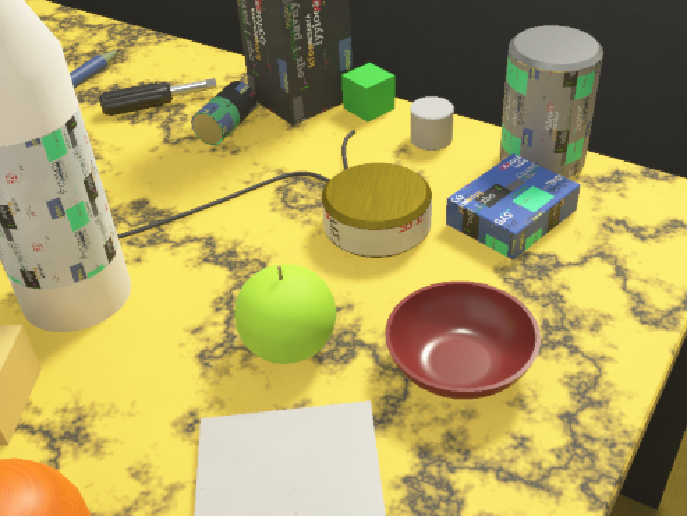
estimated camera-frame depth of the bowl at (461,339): 55.9 cm
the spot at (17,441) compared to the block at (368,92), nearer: the spot at (17,441)
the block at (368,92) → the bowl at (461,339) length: 29.8 cm
